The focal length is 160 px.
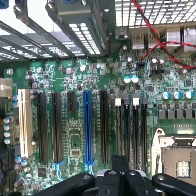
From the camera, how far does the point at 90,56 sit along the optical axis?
8.16 inches

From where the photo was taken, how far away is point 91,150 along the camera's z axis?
204 mm

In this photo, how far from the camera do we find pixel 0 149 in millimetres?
220

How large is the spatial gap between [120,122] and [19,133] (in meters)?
0.139

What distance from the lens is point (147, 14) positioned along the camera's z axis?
0.461 ft

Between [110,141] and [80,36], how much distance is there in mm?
132

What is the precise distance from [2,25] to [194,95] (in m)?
0.204

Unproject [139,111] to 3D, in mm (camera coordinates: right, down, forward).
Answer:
(52, 17, 198)

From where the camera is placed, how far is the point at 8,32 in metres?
0.125

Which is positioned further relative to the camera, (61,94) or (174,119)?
(61,94)

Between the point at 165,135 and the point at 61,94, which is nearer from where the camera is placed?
the point at 165,135

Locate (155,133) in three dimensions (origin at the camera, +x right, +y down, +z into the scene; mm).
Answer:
(71, 45, 196)

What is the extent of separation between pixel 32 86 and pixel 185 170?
0.222 metres

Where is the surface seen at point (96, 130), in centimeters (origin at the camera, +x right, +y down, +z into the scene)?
(-0.2, 4.2, 20.8)

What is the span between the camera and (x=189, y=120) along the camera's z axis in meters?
0.191

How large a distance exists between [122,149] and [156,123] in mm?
54

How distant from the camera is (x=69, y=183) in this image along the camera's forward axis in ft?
0.305

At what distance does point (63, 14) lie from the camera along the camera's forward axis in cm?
9.7

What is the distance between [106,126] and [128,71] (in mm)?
75

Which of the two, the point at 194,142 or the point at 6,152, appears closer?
the point at 194,142

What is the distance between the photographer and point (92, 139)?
0.208 m
